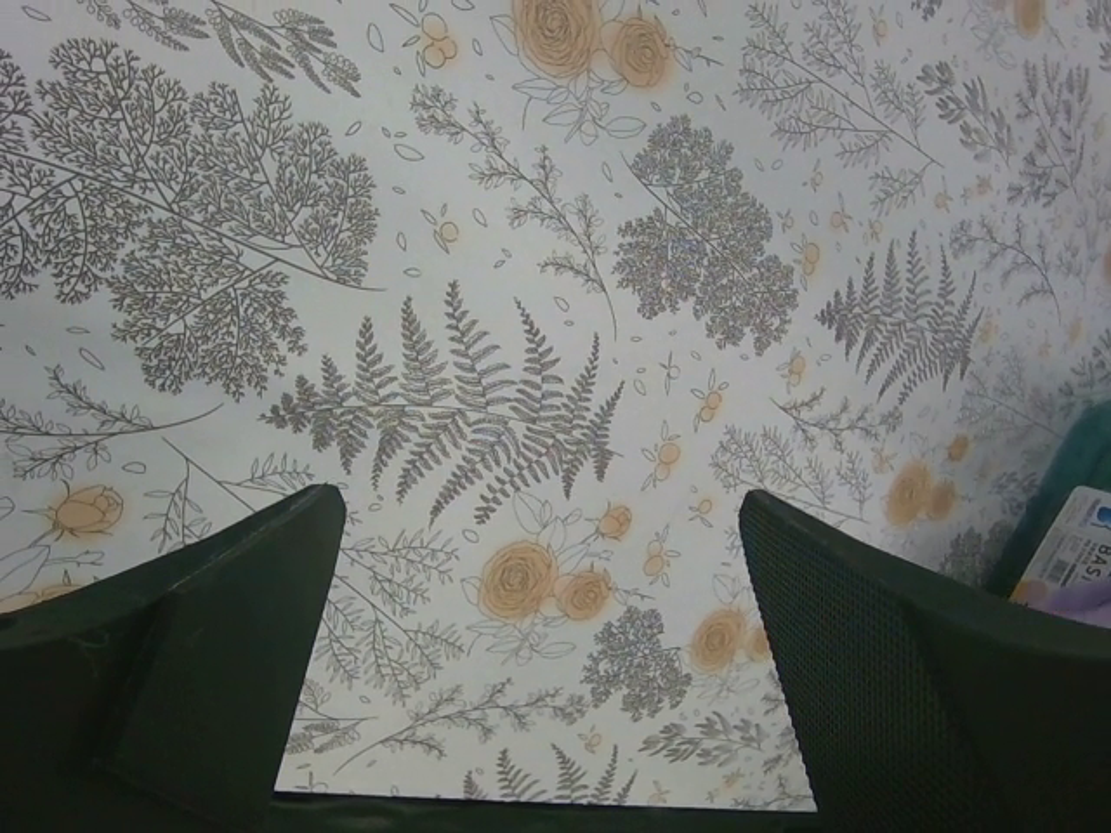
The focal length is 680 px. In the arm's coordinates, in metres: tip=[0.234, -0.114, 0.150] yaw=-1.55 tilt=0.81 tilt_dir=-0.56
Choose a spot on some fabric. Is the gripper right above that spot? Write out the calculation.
Fabric: pixel (552, 276)
Where the gripper would land: (363, 398)
Error right in the picture ≈ 0.082 m
Error up in the picture ≈ 0.046 m
Picture right, in the arm's axes = (cos(yaw), sin(yaw)) = (cos(-1.55), sin(-1.55)) = (0.021, -1.000)
Picture up, in the arm's axes = (-sin(yaw), cos(yaw)) = (1.000, 0.021)
Move = error right · picture right + error up · picture up = 0.082 · (0.021, -1.000) + 0.046 · (1.000, 0.021) = (0.048, -0.081) m
New position = tip + move = (0.234, -0.114) + (0.048, -0.081) = (0.282, -0.195) m
Distance to move = √(0.048² + (-0.081)²) = 0.094 m
Lined up (within 0.02 m)? 0.094 ≥ 0.02, so no
